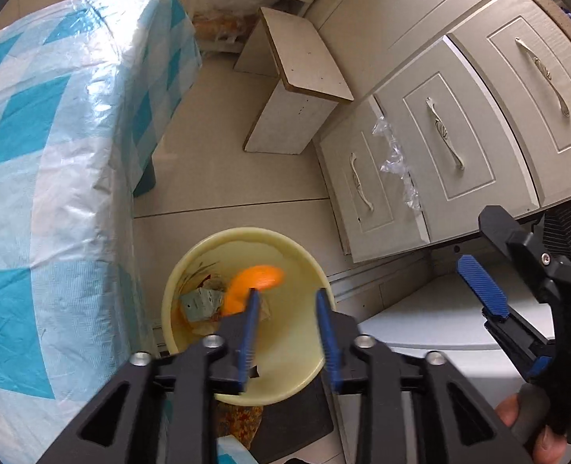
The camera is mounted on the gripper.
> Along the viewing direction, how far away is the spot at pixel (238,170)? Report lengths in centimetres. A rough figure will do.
58 centimetres
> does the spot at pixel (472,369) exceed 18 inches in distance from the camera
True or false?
false
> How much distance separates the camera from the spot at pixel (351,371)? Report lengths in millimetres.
66 millimetres
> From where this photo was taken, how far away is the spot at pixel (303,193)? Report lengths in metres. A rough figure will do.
0.65 metres
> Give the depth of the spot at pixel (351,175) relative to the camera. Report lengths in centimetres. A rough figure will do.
52 centimetres
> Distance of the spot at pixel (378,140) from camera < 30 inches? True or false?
true
